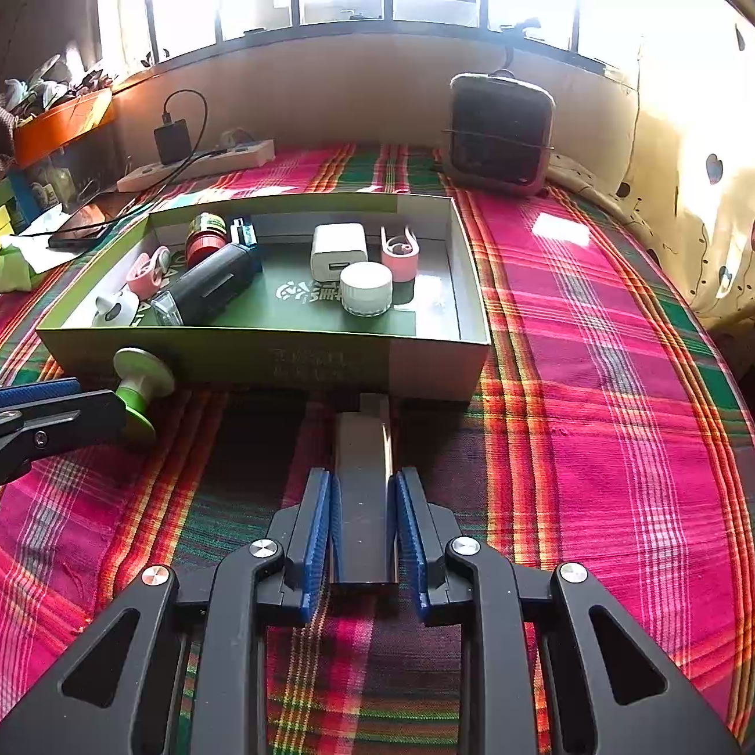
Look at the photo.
width of the white cap at pixel (x=366, y=284): 2.6 cm.
